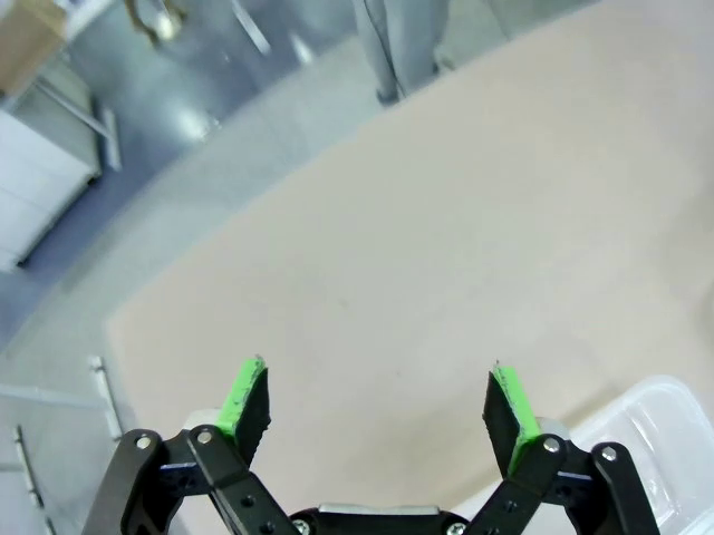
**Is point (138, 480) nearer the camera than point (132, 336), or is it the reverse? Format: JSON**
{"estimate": "point (138, 480)"}

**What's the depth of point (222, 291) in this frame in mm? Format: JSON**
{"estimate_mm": 457}

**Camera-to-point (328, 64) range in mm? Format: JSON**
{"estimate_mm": 1613}

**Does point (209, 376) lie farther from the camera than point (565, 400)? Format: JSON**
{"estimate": true}

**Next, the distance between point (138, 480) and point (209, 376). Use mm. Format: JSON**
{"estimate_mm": 386}

